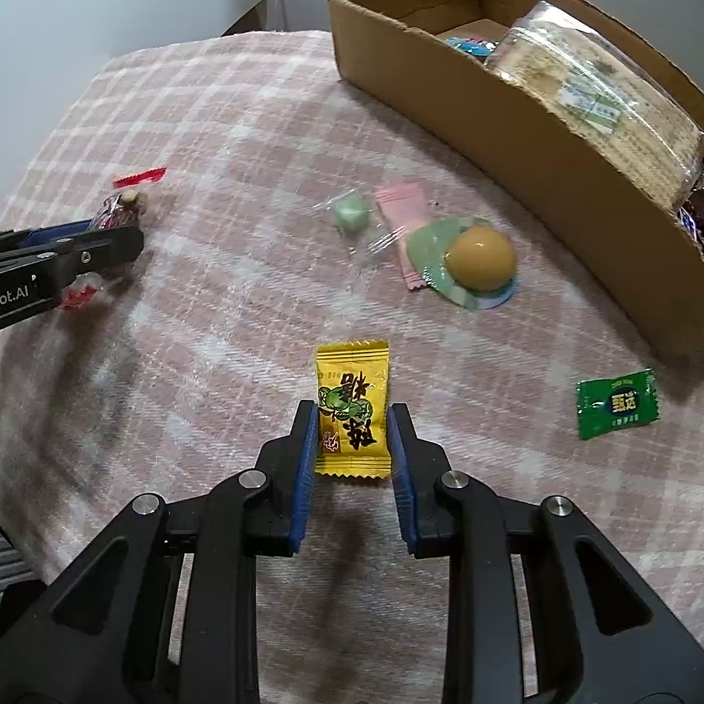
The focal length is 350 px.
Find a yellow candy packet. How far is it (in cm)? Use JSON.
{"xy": [351, 371], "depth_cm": 12.0}
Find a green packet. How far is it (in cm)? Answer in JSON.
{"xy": [623, 401], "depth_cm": 11.7}
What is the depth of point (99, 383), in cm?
14.4
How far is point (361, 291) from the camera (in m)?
0.147
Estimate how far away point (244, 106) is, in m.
0.182
